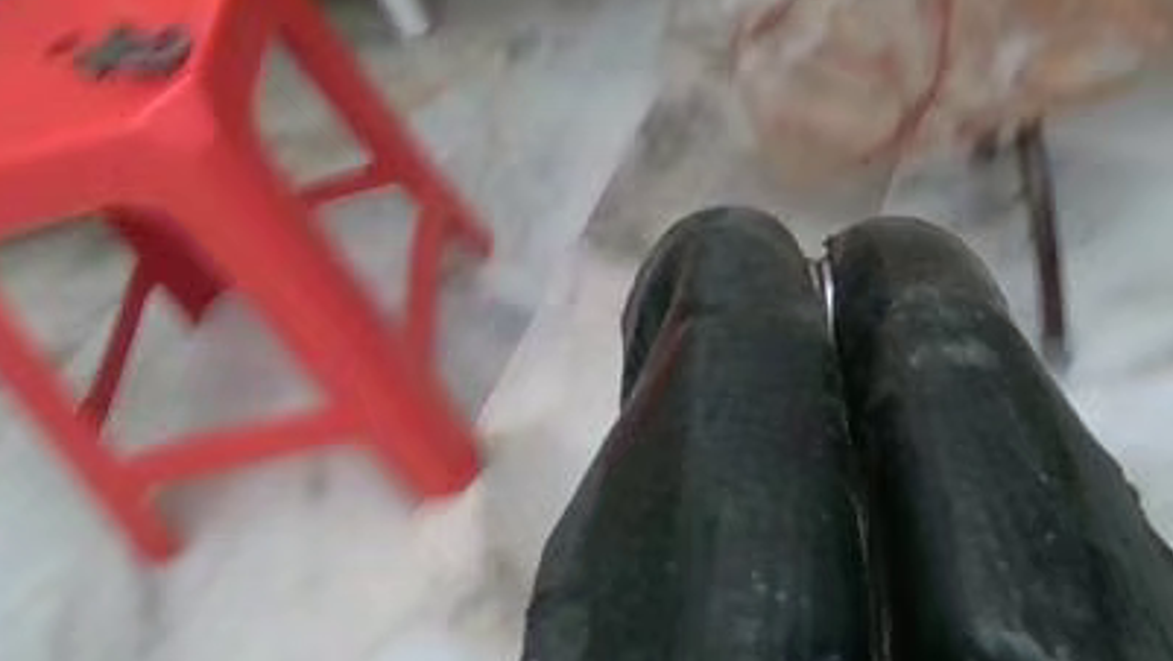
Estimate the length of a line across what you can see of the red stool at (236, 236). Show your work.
Actual size: about 37.6 cm
Endpoints: (21, 398), (397, 115)
Apparent size = sqrt((397 - 21)^2 + (398 - 115)^2) = 471 px
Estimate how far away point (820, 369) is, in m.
0.073
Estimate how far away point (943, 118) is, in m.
0.835
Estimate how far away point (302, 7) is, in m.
0.986
